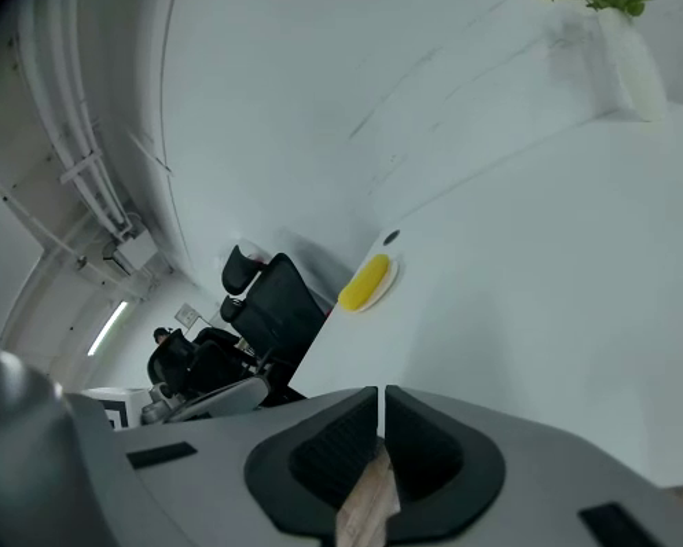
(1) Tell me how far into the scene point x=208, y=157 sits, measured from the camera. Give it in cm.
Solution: 102.3
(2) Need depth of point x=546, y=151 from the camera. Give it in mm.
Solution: 274
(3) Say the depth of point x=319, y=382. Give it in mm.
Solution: 381
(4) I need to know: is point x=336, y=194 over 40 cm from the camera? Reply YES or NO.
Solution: YES
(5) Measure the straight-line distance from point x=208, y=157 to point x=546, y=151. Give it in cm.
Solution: 143.8
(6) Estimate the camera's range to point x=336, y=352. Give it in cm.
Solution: 41.3
